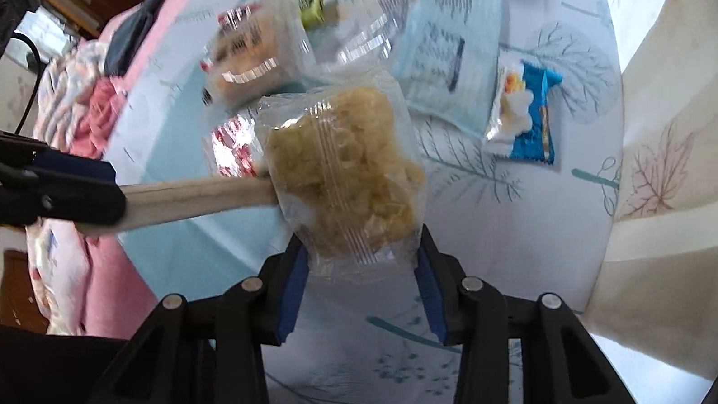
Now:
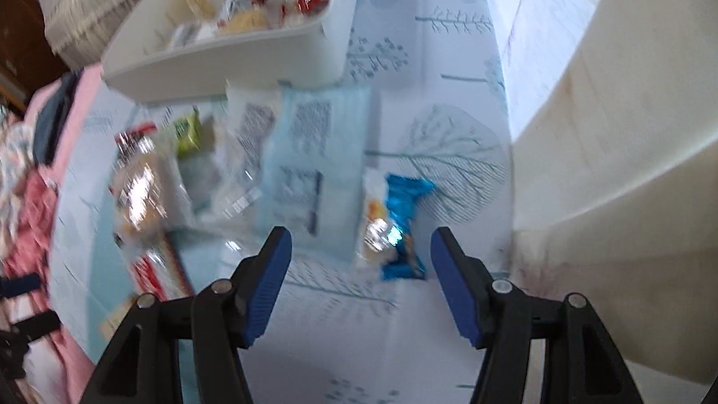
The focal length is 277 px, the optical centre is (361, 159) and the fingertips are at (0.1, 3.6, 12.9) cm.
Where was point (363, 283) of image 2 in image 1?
[487, 161]
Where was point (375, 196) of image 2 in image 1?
[514, 71]
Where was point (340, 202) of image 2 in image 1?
[478, 70]
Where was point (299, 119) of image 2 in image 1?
out of view
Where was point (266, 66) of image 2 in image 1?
out of view
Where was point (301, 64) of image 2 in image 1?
out of view
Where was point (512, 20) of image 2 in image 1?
out of view
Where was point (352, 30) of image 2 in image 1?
out of view
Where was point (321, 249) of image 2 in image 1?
[455, 111]
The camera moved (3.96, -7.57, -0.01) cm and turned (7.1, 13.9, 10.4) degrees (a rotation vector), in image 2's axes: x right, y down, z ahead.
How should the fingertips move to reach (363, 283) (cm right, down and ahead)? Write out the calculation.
Same point in image 1: (487, 161)
Lens distortion: too large to triangulate
Estimated depth ~ 18.2 cm
Right of the camera ~ 0.2 cm
Down from the camera ~ 8.8 cm
Offset = (right, down, depth) - fingertips = (0.2, 8.8, 18.2) - (0.1, 3.6, 12.9) = (0.1, 5.2, 5.3) cm
Would closing now pinch that exact spot? no
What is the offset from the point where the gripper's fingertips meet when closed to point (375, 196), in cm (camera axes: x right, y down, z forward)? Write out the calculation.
Same point in image 1: (514, 71)
Lens distortion: too large to triangulate
Estimated depth ~ 18.4 cm
Right of the camera = (x - centre x) * depth / focal length = (375 - 361) * 18.4 / 277 = 0.9 cm
Down from the camera = (y - centre y) * depth / focal length = (196 - 159) * 18.4 / 277 = 2.5 cm
Offset = (right, down, depth) - fingertips = (0.9, 2.5, 18.4) - (0.1, 3.6, 12.9) = (0.8, -1.1, 5.5) cm
Would closing now pinch that exact spot? no
